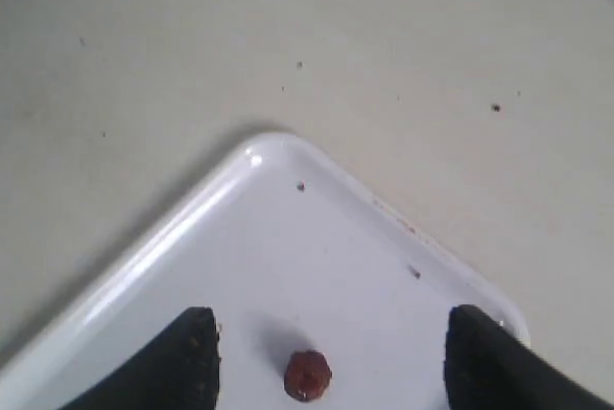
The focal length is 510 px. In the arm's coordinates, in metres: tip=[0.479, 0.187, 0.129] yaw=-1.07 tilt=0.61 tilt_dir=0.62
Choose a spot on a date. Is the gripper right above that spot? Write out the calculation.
Date: at (308, 376)
Spot straight below the gripper: (350, 337)
Error right in the image ≈ -0.020 m
Error up in the image ≈ -0.018 m
Image right, in the arm's axes = (cos(yaw), sin(yaw)) = (cos(-1.07), sin(-1.07)) = (0.480, -0.877)
Image up, in the arm's axes = (-sin(yaw), cos(yaw)) = (0.877, 0.480)
Move = error right × image right + error up × image up = -0.020 × (0.480, -0.877) + (-0.018) × (0.877, 0.480) = (-0.025, 0.009) m
Target = tip + move = (0.479, 0.187) + (-0.025, 0.009) = (0.454, 0.196) m
Distance to move = √((-0.025)² + 0.009²) = 0.027 m
Lined up (within 0.02 m)? 0.027 ≥ 0.02, so no
